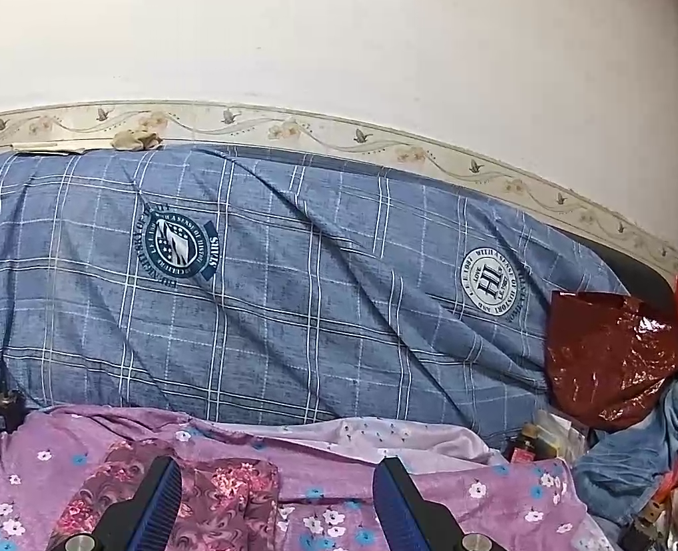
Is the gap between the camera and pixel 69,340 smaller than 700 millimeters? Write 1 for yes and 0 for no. 1
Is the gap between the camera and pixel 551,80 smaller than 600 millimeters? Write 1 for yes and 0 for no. 0
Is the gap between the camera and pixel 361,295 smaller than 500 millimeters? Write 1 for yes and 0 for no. 0
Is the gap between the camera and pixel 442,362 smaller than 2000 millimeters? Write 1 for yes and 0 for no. 1
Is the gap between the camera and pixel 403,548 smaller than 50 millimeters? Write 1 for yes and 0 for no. 0
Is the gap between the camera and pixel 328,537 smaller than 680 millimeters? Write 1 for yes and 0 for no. 1
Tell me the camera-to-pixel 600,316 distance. Around 655 millimeters
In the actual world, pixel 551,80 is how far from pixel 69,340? Around 1372 millimeters
